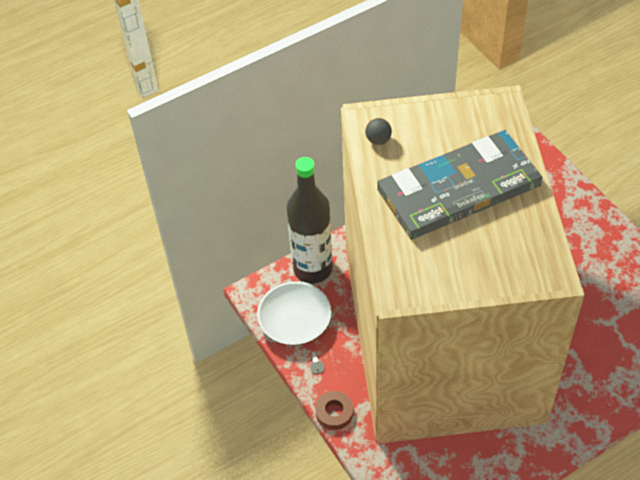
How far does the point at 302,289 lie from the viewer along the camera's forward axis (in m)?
2.00

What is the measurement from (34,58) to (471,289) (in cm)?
224.5

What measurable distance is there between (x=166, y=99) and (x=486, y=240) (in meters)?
0.73

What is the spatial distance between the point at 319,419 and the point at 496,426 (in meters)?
0.30

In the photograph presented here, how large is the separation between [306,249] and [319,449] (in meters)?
0.79

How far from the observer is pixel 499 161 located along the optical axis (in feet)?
5.40

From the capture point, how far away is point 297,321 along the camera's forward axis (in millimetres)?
1980

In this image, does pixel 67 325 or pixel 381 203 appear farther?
pixel 67 325

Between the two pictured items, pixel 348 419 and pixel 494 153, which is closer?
pixel 494 153

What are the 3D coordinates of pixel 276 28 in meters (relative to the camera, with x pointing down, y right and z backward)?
(-0.666, -0.137, -3.425)

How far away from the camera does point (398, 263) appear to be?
5.153 ft

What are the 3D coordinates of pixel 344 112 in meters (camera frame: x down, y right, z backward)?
(-0.205, 0.039, -1.749)

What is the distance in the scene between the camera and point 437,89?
8.077 feet

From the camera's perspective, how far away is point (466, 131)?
1715mm

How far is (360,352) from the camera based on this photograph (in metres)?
1.94

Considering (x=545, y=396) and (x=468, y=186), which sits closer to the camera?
(x=468, y=186)

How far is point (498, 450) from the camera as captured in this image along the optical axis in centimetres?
181.9
